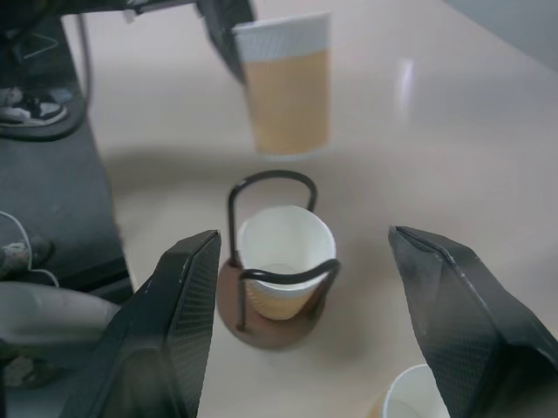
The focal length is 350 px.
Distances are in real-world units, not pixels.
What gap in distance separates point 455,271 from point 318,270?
150 mm

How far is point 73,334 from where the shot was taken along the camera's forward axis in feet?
1.461

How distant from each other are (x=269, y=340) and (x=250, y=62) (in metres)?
0.223

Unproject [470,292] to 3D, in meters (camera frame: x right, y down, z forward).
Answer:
(0.037, 0.016, 0.064)

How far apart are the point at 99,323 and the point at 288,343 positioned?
0.323 m

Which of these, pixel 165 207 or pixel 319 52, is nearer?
pixel 319 52

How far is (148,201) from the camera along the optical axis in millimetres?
381

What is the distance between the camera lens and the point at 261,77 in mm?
230

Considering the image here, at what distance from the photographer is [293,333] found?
30.2 centimetres

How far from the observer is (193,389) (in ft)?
0.234

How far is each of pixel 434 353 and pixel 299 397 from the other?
0.777ft

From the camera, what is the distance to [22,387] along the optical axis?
868 mm

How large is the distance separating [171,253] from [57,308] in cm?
45.0

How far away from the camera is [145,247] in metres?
0.349

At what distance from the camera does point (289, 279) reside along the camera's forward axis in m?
0.214

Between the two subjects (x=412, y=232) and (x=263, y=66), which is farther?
(x=263, y=66)

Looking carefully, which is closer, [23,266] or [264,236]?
[264,236]

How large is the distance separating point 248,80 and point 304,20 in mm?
52

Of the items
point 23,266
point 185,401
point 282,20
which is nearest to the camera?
point 185,401

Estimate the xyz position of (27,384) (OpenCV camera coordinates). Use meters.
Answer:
(-0.623, 0.443, 0.861)

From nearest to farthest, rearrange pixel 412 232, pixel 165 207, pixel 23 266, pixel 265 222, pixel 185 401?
pixel 185 401 → pixel 412 232 → pixel 265 222 → pixel 165 207 → pixel 23 266

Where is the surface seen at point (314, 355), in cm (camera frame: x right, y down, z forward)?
(3.5, 12.7, 29.7)

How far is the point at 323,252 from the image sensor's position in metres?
0.266
